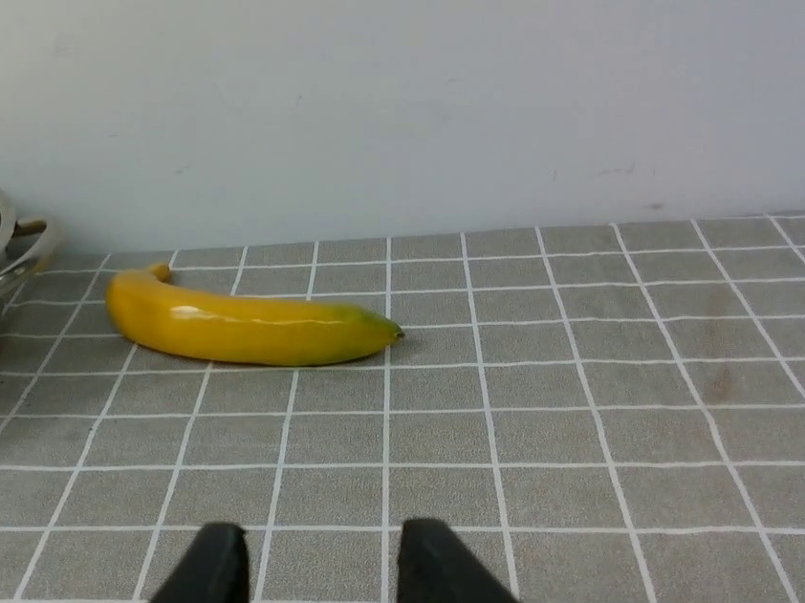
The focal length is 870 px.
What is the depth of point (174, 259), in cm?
60.8
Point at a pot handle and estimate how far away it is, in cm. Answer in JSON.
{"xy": [28, 266], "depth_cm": 42.3}
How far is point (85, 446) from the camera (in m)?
0.43
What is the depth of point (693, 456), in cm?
38.3
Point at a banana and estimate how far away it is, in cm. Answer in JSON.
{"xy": [193, 323], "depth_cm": 47.1}
